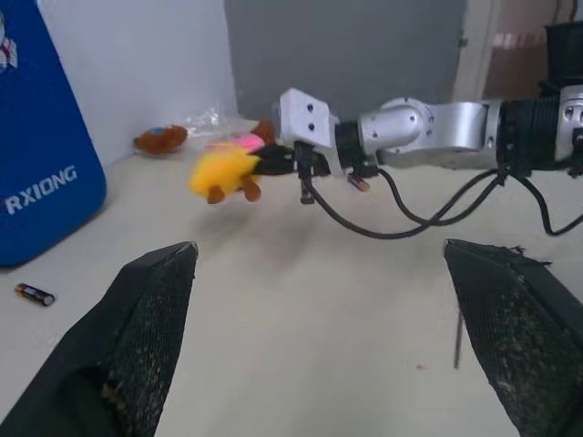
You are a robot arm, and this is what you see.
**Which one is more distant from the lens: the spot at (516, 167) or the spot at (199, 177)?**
the spot at (199, 177)

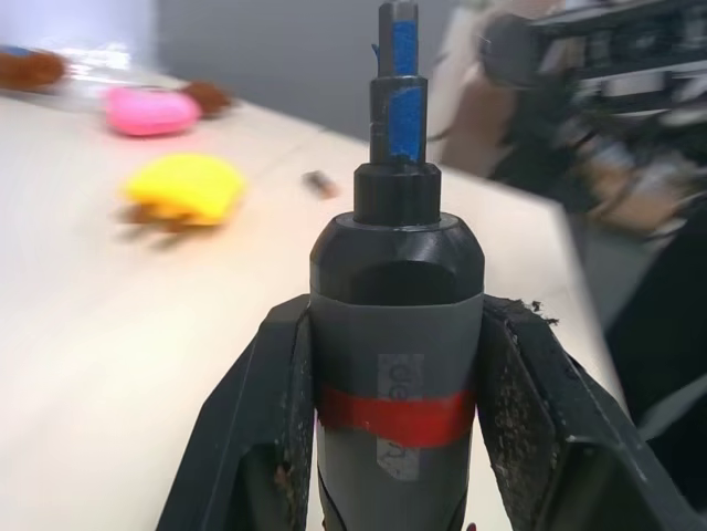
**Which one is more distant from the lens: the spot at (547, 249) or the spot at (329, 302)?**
the spot at (547, 249)

